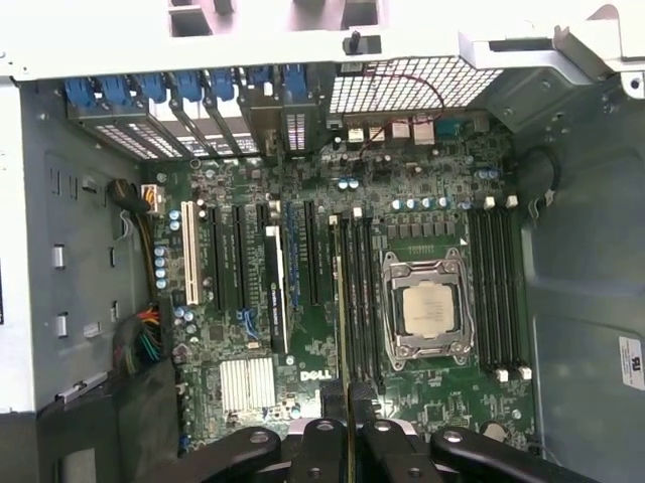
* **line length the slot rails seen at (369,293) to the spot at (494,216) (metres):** 0.130
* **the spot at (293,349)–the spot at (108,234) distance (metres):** 0.172
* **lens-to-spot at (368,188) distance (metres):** 0.351
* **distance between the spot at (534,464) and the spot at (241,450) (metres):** 0.072
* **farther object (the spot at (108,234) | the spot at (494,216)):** spot at (494,216)
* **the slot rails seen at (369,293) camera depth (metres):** 0.346
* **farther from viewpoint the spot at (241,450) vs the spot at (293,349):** spot at (293,349)
